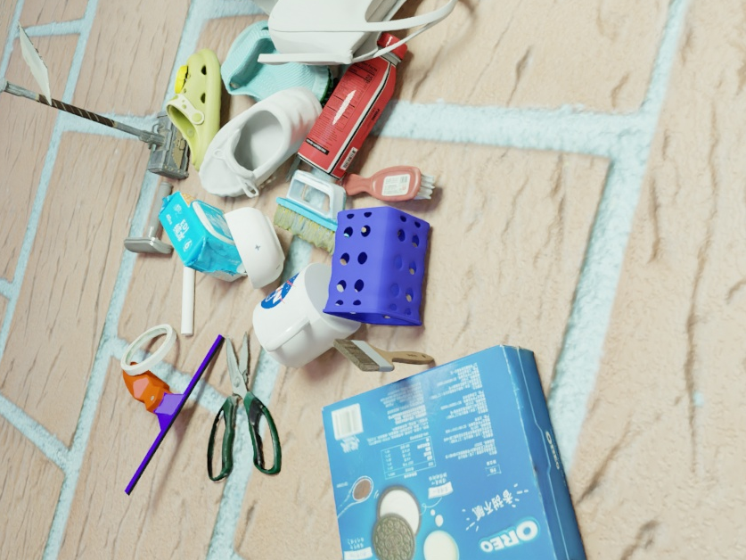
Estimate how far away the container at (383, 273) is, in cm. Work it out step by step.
Opposite edges: (382, 205), (382, 325)
Physical span across the view: about 12.9 cm
Span in the image = 325 - 205 = 120 px
Focal length: about 820 px
Depth = focal length * physical span / span in the image = 820 * 12.9 / 120 = 88.2 cm
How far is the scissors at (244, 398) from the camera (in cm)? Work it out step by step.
Opposite edges: (246, 333), (262, 473)
Physical span across the view: about 18.5 cm
Span in the image = sqrt((262 - 246)^2 + (473 - 333)^2) = 141 px
Depth = focal length * physical span / span in the image = 820 * 18.5 / 141 = 107.6 cm
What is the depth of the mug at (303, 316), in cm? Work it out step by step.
Opposite edges: (252, 325), (330, 272)
Physical span across the view: about 10.8 cm
Span in the image = sqrt((330 - 252)^2 + (325 - 272)^2) = 94 px
Depth = focal length * physical span / span in the image = 820 * 10.8 / 94 = 94.2 cm
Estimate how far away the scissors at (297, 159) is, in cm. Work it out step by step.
Opposite edges: (337, 77), (291, 178)
Physical span across the view: about 14.2 cm
Span in the image = sqrt((337 - 291)^2 + (178 - 77)^2) = 111 px
Depth = focal length * physical span / span in the image = 820 * 14.2 / 111 = 104.9 cm
